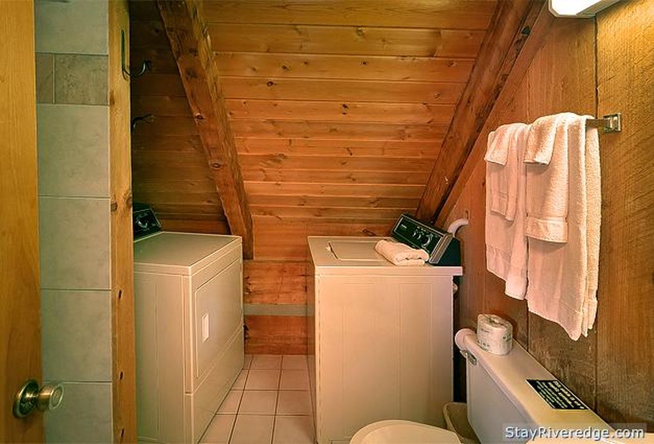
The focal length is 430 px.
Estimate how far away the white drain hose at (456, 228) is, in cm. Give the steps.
Opposite edges: (448, 233), (466, 218)
Real size ≈ 12.2 cm
Size in pixels = √((466 − 448)² + (233 − 218)²) = 23 px
Depth = focal length × real size / size in pixels = 430 × 12.2 / 23 = 228.1 cm
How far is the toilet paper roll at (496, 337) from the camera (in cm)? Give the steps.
Opposite edges: (494, 314), (494, 354)
Real size ≈ 15.6 cm
Size in pixels = 354 − 314 = 40 px
Depth = focal length × real size / size in pixels = 430 × 15.6 / 40 = 167.7 cm
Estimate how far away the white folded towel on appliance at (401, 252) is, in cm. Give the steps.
Opposite edges: (374, 248), (428, 261)
Real size ≈ 28.1 cm
Size in pixels = √((428 − 374)² + (261 − 248)²) = 56 px
Depth = focal length × real size / size in pixels = 430 × 28.1 / 56 = 215.8 cm
